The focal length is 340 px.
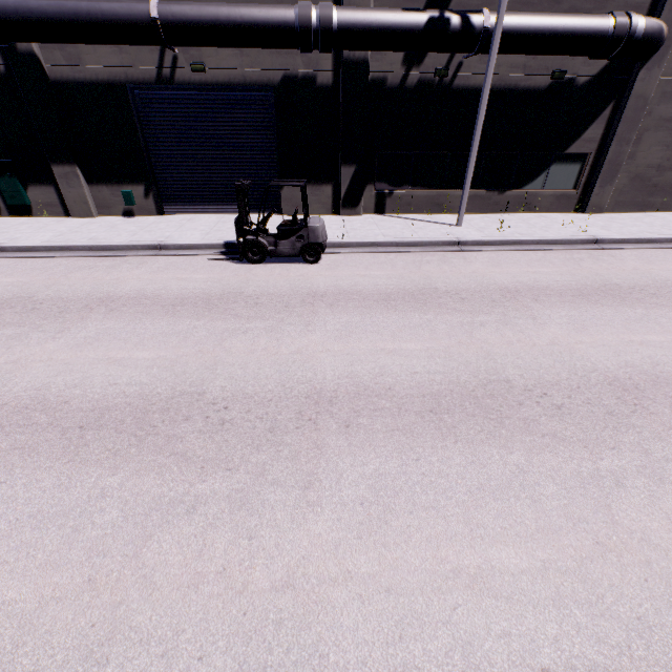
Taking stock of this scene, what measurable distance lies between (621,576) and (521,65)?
15.7 meters

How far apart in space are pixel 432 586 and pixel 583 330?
632 cm

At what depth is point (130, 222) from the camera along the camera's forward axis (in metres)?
13.3

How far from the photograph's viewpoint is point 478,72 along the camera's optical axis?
485 inches

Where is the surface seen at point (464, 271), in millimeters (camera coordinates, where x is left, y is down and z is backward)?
(-3762, -1889, -9828)

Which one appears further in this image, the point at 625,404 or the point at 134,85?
the point at 134,85

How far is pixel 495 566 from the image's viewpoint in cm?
326

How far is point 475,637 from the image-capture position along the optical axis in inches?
110

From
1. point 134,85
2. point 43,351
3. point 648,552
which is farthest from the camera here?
point 134,85

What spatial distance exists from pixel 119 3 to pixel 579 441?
15566mm

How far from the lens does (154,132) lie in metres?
12.8

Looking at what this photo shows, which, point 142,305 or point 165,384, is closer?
point 165,384

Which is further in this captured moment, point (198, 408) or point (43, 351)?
point (43, 351)

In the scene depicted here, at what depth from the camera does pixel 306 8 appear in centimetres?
999

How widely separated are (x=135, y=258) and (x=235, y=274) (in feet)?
11.9

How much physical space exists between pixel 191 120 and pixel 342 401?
42.9ft

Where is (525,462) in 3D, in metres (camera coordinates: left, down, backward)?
(-2.41, 1.61, -4.27)

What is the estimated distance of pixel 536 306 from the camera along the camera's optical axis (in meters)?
7.98

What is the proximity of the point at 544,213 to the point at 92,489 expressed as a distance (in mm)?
18179

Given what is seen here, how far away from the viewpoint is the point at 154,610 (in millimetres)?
2943

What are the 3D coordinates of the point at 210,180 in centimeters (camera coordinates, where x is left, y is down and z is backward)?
(516, -641, -1380)

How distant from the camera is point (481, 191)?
14.5 metres

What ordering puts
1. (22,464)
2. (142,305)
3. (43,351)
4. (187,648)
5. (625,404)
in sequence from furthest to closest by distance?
(142,305)
(43,351)
(625,404)
(22,464)
(187,648)
